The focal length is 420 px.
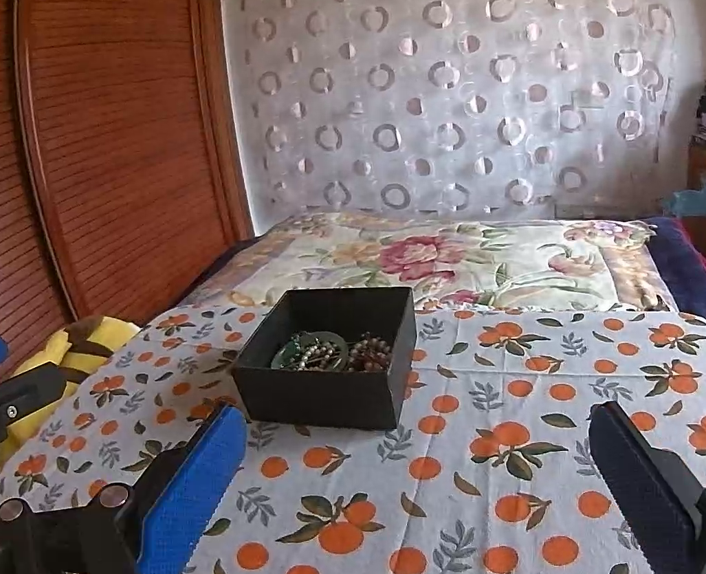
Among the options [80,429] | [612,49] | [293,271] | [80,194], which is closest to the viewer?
[80,429]

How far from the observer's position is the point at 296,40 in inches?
78.62

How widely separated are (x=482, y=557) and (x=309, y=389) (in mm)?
166

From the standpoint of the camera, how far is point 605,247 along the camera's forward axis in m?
1.105

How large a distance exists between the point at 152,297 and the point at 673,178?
2339mm

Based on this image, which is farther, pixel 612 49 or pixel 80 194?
pixel 612 49

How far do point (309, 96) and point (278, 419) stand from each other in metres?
2.129

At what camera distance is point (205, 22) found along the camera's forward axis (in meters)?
1.212

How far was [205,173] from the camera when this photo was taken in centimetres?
135.7

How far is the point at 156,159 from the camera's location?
113.2 cm

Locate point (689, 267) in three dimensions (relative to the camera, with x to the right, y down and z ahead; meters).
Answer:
(0.924, -0.058, 0.901)

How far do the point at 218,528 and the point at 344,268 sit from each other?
3.437ft

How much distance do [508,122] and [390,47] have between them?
707 mm

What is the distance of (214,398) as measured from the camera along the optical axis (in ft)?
1.226

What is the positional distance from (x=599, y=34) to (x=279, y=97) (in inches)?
67.27

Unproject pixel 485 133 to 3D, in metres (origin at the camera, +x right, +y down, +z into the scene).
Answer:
(0.642, -0.770, 1.942)

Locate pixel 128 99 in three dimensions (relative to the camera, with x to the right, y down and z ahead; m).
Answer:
(-0.649, -0.515, 0.987)

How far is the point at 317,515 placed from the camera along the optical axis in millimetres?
244

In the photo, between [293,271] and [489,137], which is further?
[489,137]

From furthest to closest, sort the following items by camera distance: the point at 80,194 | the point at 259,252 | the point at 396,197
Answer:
the point at 396,197
the point at 259,252
the point at 80,194

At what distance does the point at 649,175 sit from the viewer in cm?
169.9

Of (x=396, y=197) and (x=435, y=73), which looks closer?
(x=435, y=73)

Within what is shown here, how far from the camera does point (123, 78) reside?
95.0cm
